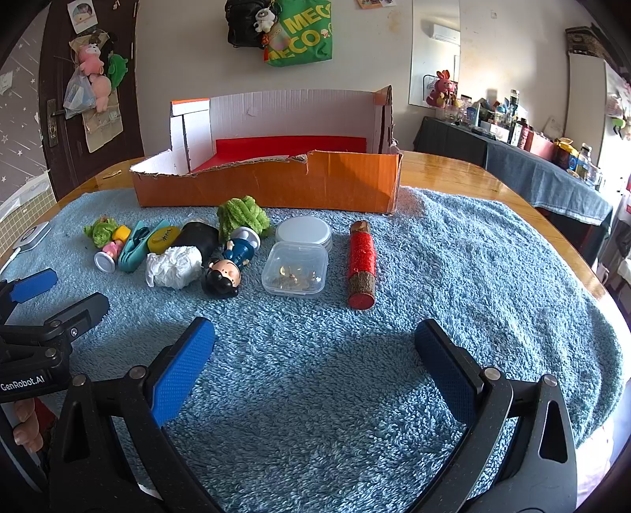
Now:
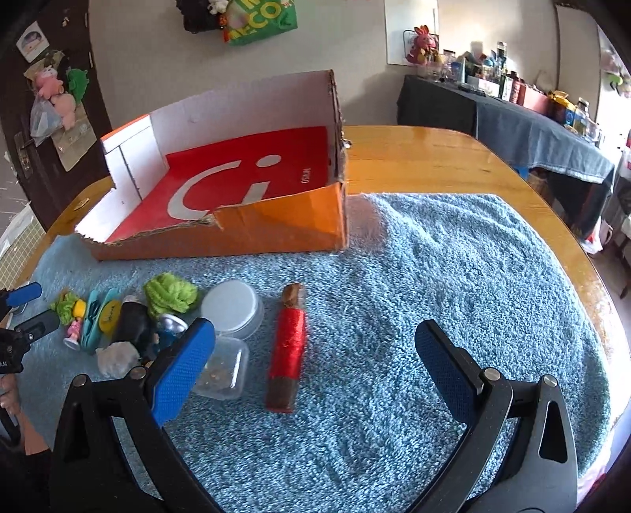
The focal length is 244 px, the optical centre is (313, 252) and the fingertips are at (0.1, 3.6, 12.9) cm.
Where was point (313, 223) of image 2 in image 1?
[377, 183]
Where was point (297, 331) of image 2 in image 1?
[370, 246]
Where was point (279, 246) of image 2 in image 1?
[340, 205]
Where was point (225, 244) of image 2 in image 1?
[292, 198]
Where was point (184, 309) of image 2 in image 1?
[258, 231]
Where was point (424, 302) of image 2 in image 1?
[458, 249]
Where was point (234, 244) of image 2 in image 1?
[302, 197]
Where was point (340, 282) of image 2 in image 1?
[392, 231]
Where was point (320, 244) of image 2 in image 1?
[374, 206]
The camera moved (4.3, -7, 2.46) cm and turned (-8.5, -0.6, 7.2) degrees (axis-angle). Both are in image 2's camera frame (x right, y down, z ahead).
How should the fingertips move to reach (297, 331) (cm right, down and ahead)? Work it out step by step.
Same point in image 1: (370, 246)
Lens distortion: small
With the camera's turn undone = (370, 246) rotated by (8.5, 0.6, -7.2) degrees = (370, 202)
Shift in y = 202 − 331 = -129 px
Pixels from centre = 202 − 252 = -50 px
Depth = (focal length × move down − pixels from centre × move ahead) / shift = (244 × (-7) − (-50) × 2.46) / (-129) = (-1708 − (-123)) / (-129) = -1585 / (-129) = 12.3 cm
Right of the camera ≈ -0.9 cm
Down from the camera ≈ 4.1 cm
From the fingertips = (right, down, depth) − fingertips = (-0.9, 4.1, 12.3) − (0.1, 3.6, 12.9) = (-1.0, 0.5, -0.6) cm
If I closed now, would that point be between the fingertips? yes
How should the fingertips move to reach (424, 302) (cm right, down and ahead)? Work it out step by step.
Same point in image 1: (458, 249)
Lens distortion: significant, but it mostly cancels in the depth
With the camera's turn undone = (458, 249) rotated by (8.5, 0.6, -7.2) degrees = (460, 193)
Shift in y = 193 − 302 = -109 px
Pixels from centre = 193 − 252 = -59 px
Depth = (focal length × move down − pixels from centre × move ahead) / shift = (244 × (-7) − (-59) × 2.46) / (-109) = (-1708 − (-145.14)) / (-109) = -1562.86 / (-109) = 14.3 cm
Right of the camera ≈ 7.2 cm
Down from the camera ≈ 3.2 cm
From the fingertips = (right, down, depth) − fingertips = (7.2, 3.2, 14.3) − (0.1, 3.6, 12.9) = (7.1, -0.4, 1.4) cm
If I closed now, would that point be between the fingertips? no
